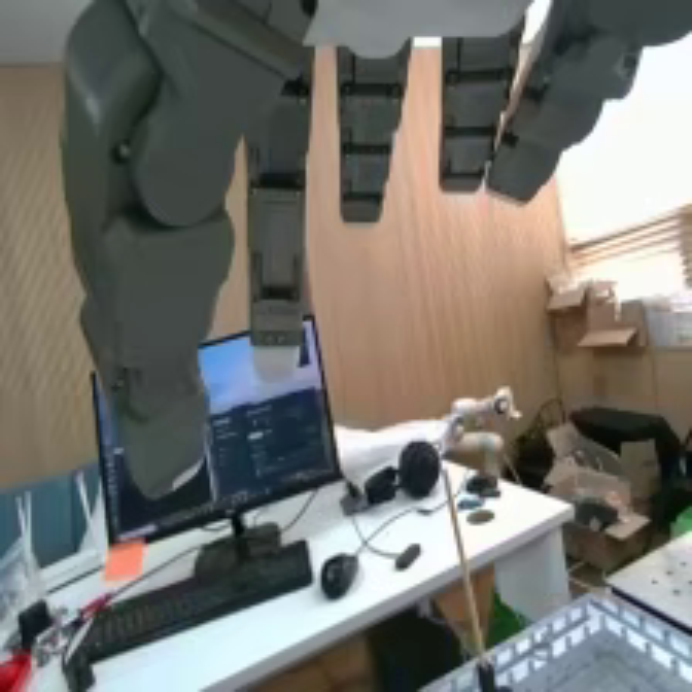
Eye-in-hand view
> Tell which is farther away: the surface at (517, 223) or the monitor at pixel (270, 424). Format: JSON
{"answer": "surface at (517, 223)"}
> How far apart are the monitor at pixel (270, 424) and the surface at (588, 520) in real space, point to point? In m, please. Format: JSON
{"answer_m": 1.75}
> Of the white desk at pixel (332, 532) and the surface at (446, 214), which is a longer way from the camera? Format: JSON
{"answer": "surface at (446, 214)"}
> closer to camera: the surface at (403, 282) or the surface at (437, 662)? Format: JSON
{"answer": "surface at (437, 662)"}
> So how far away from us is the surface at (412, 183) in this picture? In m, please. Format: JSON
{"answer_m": 3.04}
